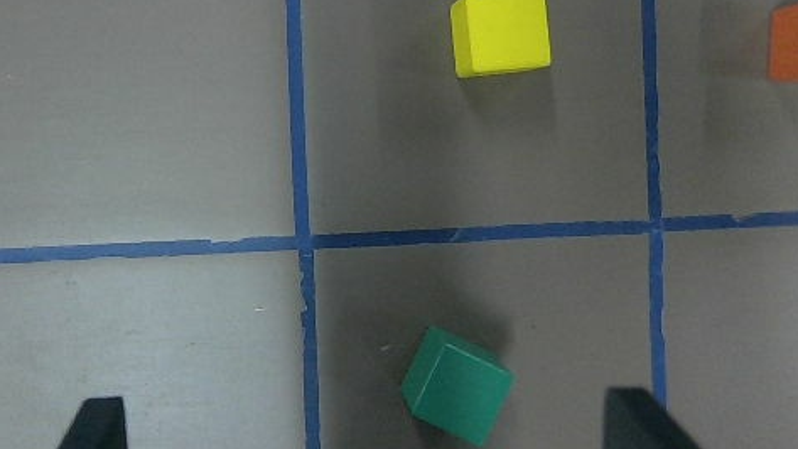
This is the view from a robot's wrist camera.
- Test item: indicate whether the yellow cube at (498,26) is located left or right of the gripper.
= right
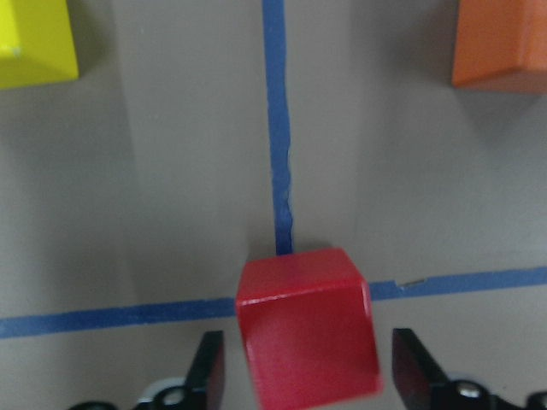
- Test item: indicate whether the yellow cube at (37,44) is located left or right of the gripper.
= left
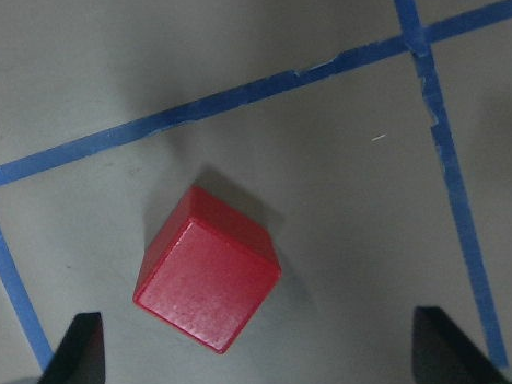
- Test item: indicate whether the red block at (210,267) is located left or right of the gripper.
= left
